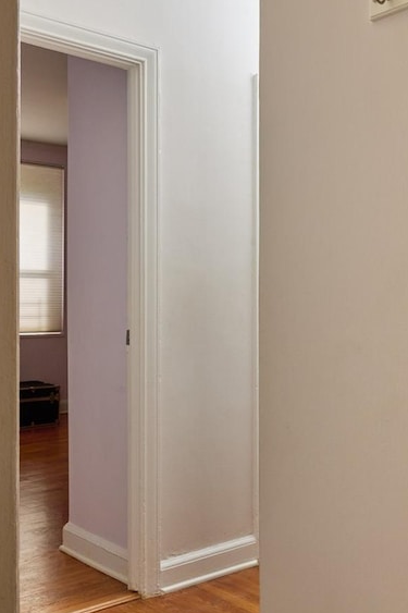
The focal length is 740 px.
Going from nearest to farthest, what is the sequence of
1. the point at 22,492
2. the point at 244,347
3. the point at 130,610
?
the point at 130,610 < the point at 244,347 < the point at 22,492

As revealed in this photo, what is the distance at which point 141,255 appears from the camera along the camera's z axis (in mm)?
2922

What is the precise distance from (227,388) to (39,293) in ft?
15.0

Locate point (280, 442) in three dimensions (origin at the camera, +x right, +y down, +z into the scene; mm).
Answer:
(195, 349, 1872)

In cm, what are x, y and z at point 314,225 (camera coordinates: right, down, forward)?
(27, -19, 179)

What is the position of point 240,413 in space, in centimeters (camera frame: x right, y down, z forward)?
(16, 47, 322)

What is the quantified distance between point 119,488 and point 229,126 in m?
1.60

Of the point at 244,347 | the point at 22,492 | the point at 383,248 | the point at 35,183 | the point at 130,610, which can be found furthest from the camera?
the point at 35,183

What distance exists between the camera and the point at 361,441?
5.41ft

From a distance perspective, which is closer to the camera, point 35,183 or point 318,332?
point 318,332

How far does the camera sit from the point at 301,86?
1852mm

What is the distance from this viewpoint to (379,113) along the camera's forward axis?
1643 mm

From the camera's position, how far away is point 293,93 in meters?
1.88

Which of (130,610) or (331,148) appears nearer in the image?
(331,148)

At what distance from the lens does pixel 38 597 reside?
2864 mm

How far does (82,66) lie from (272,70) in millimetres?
1739

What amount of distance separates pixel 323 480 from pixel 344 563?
0.20m

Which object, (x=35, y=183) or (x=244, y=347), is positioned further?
(x=35, y=183)

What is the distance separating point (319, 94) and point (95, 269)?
1763mm

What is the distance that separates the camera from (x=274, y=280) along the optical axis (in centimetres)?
190

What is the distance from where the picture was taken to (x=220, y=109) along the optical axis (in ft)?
10.4

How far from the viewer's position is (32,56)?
4.80m

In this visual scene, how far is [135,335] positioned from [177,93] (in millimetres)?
980
